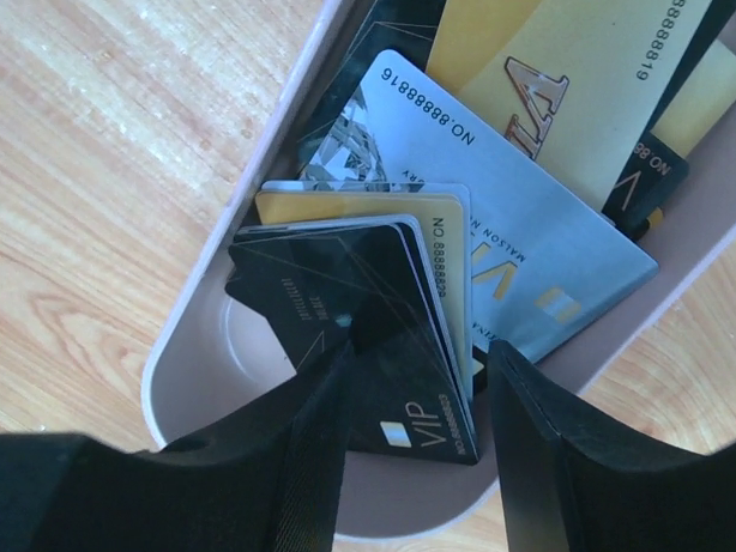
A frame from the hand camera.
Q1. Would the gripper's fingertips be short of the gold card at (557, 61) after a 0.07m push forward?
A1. Nope

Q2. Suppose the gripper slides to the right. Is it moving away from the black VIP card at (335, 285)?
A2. Yep

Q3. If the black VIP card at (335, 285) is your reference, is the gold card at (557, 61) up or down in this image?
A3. up

